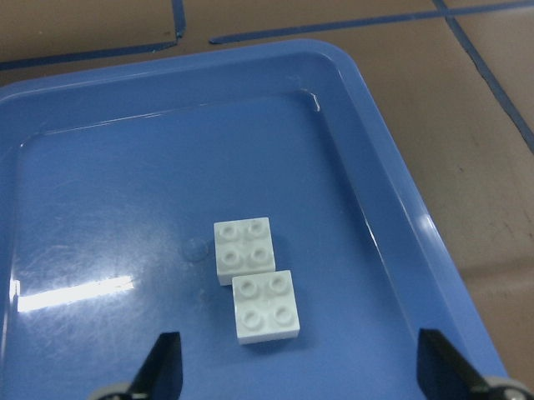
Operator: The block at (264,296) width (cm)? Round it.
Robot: It's about 3 cm across.
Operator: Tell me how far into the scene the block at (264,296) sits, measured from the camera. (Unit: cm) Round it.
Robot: 20 cm.
